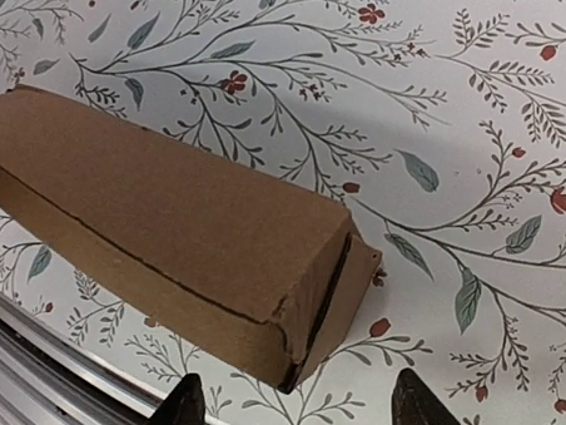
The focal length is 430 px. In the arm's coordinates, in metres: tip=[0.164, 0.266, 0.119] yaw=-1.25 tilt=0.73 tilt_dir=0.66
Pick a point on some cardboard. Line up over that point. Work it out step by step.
Cardboard: pixel (256, 267)
Spot straight below the gripper: (361, 332)
Offset right in the picture ≈ -0.006 m
Offset up in the picture ≈ 0.030 m
Picture right, in the arm's axes = (cos(yaw), sin(yaw)) = (cos(-1.25), sin(-1.25)) = (0.315, -0.949)
Picture up, in the arm's axes = (-sin(yaw), cos(yaw)) = (0.949, 0.315)
Move = offset right × picture right + offset up × picture up = -0.006 × (0.315, -0.949) + 0.030 × (0.949, 0.315) = (0.027, 0.015) m
New position = tip + move = (0.164, 0.266) + (0.027, 0.015) = (0.191, 0.281) m
Length of the move = √(0.027² + 0.015²) = 0.031 m
Lined up already (within 0.02 m)? 0.031 ≥ 0.02, so no
